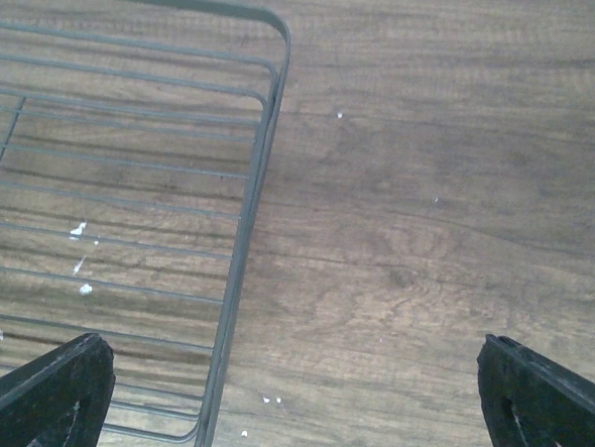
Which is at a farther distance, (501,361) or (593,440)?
(501,361)

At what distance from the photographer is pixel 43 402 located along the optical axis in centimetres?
7.0

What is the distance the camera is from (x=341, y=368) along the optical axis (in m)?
0.275

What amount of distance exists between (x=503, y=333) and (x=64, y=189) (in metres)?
0.349

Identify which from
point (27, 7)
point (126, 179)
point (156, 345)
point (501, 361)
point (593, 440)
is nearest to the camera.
point (593, 440)

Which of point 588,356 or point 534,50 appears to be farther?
point 534,50

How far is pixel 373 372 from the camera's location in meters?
0.275

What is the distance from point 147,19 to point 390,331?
0.340 m

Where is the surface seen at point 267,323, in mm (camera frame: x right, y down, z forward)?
(-21, 71, 281)

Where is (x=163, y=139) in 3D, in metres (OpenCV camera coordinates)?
(-0.109, -0.069, 0.318)

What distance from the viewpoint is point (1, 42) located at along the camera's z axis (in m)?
0.339

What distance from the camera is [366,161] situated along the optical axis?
31.9 centimetres

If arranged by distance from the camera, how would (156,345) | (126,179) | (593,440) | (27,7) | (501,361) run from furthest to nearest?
(27,7) → (126,179) → (156,345) → (501,361) → (593,440)

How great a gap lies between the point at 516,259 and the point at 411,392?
5.04 inches

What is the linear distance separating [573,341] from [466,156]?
0.156 metres

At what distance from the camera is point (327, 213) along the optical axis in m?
0.306

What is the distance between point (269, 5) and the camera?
14.18 inches

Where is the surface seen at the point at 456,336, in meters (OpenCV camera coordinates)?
(0.113, 0.081, 0.284)

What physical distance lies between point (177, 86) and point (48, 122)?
0.110 m

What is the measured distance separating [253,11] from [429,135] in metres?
0.196

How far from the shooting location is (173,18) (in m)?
0.352

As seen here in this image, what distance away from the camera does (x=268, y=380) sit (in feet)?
0.888
